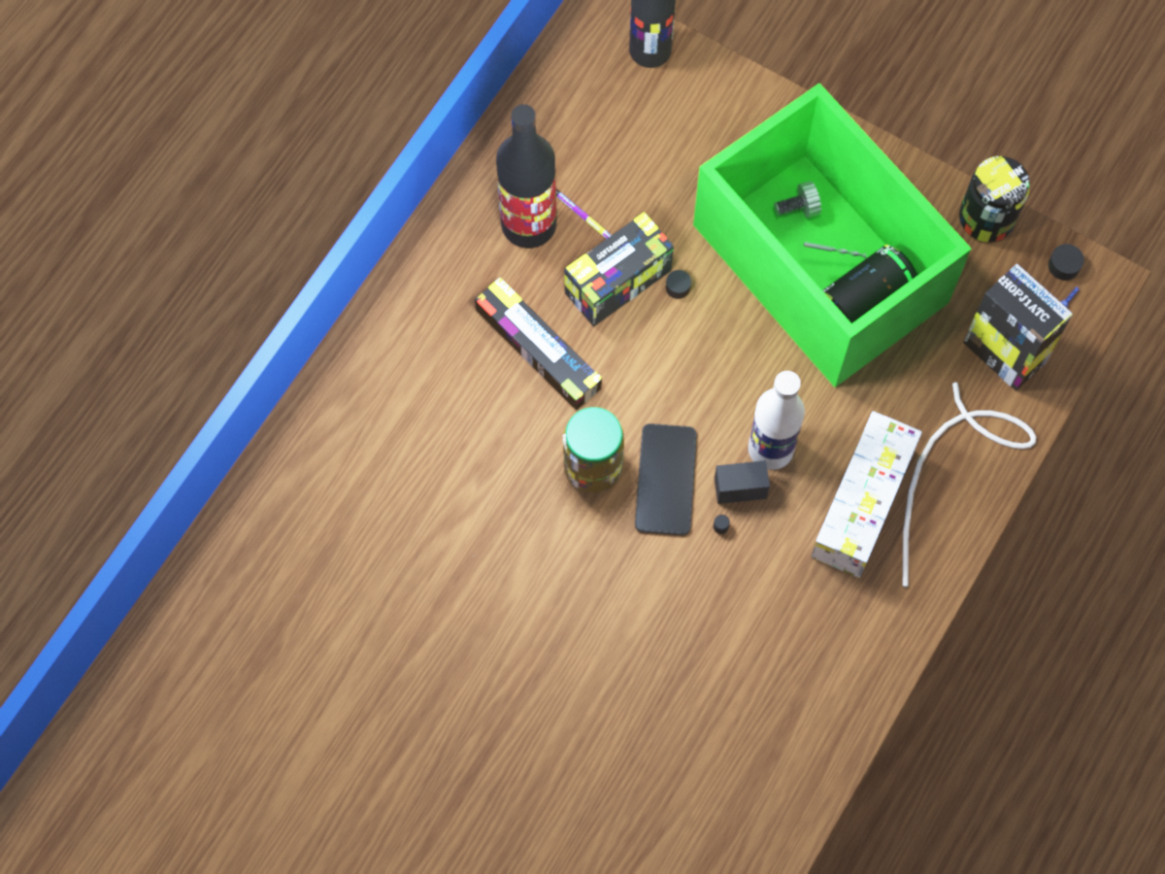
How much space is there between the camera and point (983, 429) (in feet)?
8.98

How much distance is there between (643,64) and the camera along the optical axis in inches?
115.10

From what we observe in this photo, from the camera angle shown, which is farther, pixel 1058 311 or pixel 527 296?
pixel 527 296

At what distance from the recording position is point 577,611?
2.66 m

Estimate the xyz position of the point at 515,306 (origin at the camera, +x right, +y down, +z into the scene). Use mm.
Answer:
(-89, -172, 2760)

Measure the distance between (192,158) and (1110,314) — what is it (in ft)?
5.42

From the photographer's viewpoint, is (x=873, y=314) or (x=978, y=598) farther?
(x=978, y=598)

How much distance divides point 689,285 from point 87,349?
121.9 centimetres

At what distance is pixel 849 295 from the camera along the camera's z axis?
8.942 ft

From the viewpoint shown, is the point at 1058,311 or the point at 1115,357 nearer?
the point at 1058,311

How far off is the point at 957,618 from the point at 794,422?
899 millimetres

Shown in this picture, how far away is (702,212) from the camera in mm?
2782

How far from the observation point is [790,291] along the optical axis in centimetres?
268.3

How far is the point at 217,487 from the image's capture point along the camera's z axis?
2.71m

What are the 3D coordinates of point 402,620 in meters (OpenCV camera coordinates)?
(-0.229, 0.232, 2.653)

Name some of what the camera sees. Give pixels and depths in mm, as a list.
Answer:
- bolt [801,201]: 2820 mm

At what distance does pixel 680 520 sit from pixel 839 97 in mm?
1263

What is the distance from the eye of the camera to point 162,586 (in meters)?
2.67
